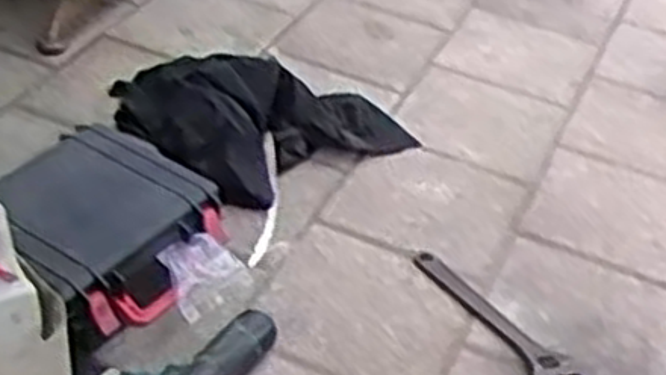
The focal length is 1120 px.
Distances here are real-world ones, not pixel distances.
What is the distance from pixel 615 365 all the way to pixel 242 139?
54.4 centimetres

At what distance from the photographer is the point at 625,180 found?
5.515 feet

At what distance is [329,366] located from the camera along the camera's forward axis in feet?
4.226

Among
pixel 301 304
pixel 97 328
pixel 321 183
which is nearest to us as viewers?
pixel 97 328

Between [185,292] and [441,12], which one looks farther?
[441,12]

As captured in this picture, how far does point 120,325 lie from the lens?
1.196 metres

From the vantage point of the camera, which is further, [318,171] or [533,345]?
[318,171]

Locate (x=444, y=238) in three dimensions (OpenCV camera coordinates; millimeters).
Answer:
(149, 68, 1521)

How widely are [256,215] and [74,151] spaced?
27.4 cm

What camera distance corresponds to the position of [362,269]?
1.428m

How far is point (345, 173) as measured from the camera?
156.5 centimetres

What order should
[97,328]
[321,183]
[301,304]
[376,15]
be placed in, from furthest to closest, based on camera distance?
[376,15] > [321,183] > [301,304] > [97,328]

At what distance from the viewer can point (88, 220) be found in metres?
1.221

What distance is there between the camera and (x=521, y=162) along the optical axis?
167.2cm

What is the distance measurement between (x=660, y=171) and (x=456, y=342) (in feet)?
1.790

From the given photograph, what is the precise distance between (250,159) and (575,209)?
0.472 metres

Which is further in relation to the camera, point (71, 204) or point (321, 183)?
point (321, 183)

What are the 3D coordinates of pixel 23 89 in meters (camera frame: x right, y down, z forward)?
(-0.444, -0.140, 1.587)

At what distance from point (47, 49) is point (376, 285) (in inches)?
24.75

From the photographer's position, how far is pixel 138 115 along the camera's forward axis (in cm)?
152.4

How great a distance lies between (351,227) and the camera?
1.486m

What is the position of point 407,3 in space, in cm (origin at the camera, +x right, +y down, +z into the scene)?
(13.3, -32.6, 199.1)

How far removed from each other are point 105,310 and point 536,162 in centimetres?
75.9
